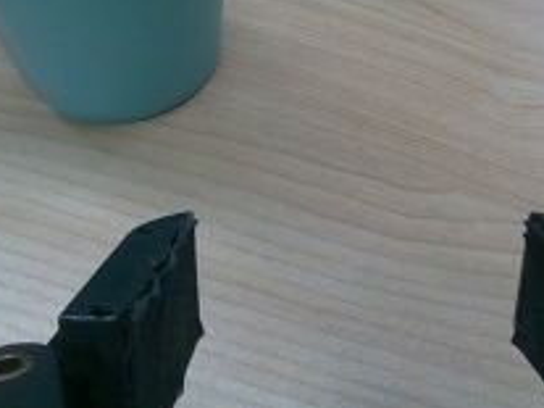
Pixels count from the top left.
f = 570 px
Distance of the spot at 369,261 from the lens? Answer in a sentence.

The z-distance from the camera to the spot at 369,261 is 16.0 centimetres.

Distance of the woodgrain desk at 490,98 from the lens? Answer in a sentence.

The z-distance from the camera to the woodgrain desk at 490,98 is 19.8 centimetres.

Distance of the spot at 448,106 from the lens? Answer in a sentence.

The z-distance from the camera to the spot at 448,106 is 19.6 centimetres.

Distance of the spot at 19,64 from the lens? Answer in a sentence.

The z-distance from the camera to the spot at 19,64 is 17.9 centimetres.

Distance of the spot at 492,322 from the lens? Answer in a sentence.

The z-distance from the camera to the spot at 492,322 is 14.9 centimetres.

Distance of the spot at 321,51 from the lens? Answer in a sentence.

The z-distance from the camera to the spot at 321,51 is 21.1 centimetres.

